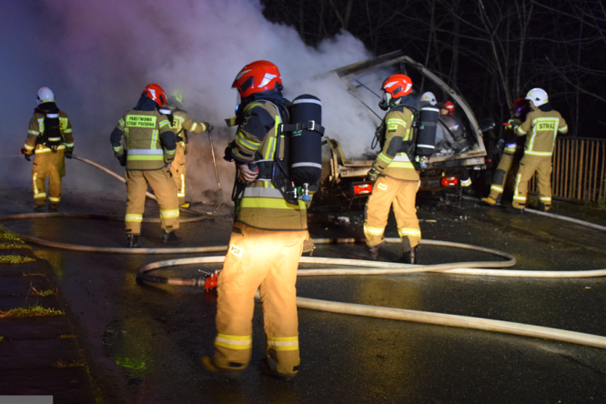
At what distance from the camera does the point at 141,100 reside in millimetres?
5919

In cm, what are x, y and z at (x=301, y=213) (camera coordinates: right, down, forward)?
(-1, 7, 318)

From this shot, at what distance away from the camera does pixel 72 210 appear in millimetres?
8218

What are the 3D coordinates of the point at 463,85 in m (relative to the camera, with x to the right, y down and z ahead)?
(5.06, -3.66, 17.11)

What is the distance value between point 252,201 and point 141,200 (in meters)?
3.30

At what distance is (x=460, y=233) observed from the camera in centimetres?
735

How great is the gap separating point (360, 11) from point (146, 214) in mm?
13369

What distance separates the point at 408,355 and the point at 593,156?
28.4 ft

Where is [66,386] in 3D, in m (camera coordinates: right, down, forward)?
(-1.14, 0.89, 2.58)

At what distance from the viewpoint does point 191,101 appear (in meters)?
9.35

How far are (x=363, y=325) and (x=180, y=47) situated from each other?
24.2ft

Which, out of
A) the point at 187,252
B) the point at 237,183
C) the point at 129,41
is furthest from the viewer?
the point at 129,41

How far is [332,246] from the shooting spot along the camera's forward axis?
20.9 ft

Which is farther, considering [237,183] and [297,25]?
[297,25]

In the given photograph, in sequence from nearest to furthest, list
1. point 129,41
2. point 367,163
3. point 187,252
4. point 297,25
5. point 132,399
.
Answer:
1. point 132,399
2. point 187,252
3. point 367,163
4. point 129,41
5. point 297,25

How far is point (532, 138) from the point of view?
8.67 m

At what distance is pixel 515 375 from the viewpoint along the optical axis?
330cm

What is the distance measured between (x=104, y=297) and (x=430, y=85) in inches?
273

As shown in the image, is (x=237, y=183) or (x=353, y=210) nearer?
(x=237, y=183)

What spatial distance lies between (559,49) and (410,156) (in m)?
10.6

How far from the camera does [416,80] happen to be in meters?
9.67

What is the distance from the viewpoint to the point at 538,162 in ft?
28.7
